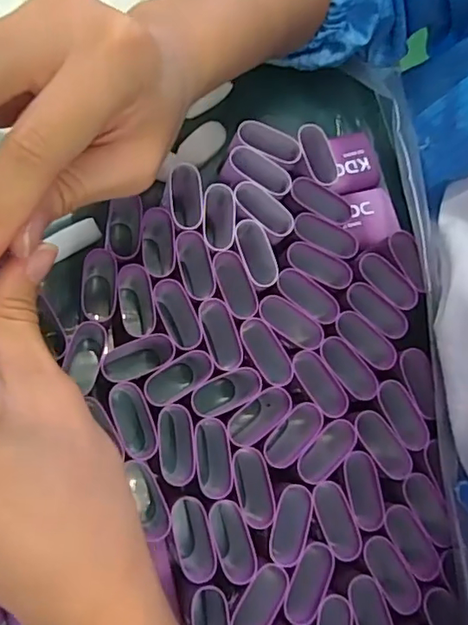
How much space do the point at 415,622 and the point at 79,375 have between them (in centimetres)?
18.9

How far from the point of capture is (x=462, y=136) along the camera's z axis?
278 millimetres

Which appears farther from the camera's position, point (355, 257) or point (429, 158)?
point (429, 158)

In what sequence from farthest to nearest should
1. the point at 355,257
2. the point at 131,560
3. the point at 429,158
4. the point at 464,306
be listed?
the point at 429,158, the point at 355,257, the point at 464,306, the point at 131,560

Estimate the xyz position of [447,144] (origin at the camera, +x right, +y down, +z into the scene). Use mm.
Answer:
(105, -85, 292)

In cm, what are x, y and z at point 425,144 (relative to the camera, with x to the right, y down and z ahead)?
(10.0, -9.1, 30.9)

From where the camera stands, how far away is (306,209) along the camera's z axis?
277 millimetres

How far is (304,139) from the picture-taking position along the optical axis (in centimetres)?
28.6

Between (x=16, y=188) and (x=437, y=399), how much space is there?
0.215 meters

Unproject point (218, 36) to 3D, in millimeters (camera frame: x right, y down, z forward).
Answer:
(-8, -117, 230)

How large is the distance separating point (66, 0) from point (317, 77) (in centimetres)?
21.4

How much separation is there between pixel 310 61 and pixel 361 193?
0.266 ft

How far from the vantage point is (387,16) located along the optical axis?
0.306m

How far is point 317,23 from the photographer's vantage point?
293 millimetres

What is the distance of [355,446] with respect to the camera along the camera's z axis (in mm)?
257

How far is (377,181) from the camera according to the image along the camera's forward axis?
326mm

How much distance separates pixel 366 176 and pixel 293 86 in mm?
74

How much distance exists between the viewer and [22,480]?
0.132 meters

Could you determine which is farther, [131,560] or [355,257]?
[355,257]

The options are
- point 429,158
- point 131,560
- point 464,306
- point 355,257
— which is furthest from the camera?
point 429,158

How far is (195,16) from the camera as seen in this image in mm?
230

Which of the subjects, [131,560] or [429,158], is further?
[429,158]
